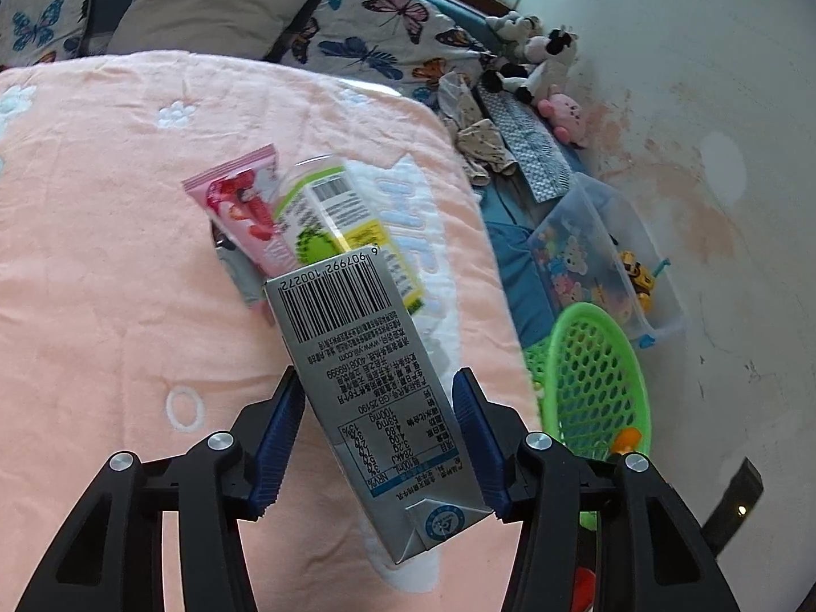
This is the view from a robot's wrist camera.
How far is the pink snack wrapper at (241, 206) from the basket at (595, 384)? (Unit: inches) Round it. 20 inches.
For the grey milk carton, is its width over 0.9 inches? Yes.
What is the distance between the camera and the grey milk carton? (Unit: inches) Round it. 4 inches.
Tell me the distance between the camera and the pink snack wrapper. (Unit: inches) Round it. 9 inches.
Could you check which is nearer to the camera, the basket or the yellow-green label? The yellow-green label.
